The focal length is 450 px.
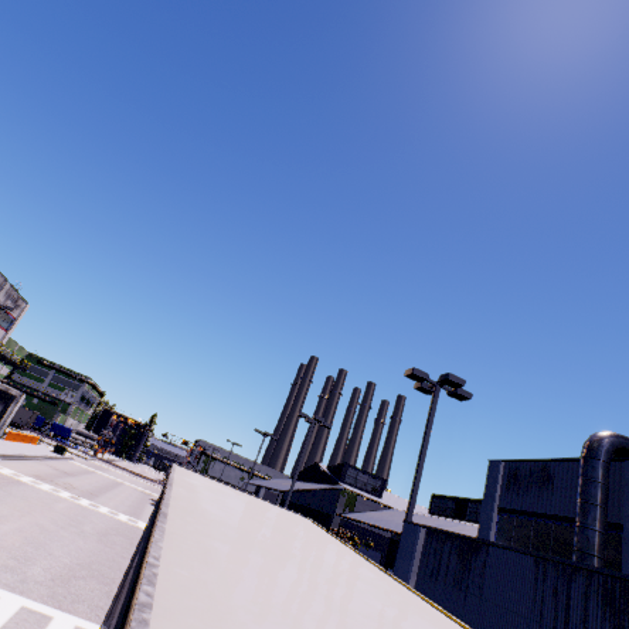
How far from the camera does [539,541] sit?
68.2 feet

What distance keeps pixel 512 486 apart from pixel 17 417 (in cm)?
8021

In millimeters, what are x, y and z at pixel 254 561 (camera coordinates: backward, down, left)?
(-3058, 1603, 411)

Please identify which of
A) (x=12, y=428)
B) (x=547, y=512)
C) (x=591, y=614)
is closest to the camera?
(x=591, y=614)

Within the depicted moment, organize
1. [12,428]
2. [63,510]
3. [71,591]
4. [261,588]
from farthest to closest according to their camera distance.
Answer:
[12,428] → [63,510] → [71,591] → [261,588]

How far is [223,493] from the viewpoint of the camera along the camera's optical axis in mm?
6644

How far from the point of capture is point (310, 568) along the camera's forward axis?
12.1 ft

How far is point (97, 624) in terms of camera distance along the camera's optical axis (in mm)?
12263

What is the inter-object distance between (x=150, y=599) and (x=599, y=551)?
1994 centimetres

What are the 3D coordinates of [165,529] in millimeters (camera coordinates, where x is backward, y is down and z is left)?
(-2758, 1276, 911)

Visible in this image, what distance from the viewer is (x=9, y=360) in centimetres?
5112

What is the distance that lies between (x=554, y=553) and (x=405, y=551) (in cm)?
941

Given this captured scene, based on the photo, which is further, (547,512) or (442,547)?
(547,512)

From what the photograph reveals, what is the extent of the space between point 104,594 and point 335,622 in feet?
52.2

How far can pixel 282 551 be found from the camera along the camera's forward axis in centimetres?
391

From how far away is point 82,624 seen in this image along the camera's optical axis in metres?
11.9

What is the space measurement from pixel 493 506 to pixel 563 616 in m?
15.8

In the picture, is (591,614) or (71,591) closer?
(591,614)

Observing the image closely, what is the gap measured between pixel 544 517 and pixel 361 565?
19156 millimetres

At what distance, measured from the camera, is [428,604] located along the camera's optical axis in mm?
4472

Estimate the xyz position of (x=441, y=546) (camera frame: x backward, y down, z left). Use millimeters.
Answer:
(-13104, 6284, -3395)

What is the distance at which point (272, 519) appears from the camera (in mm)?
6066
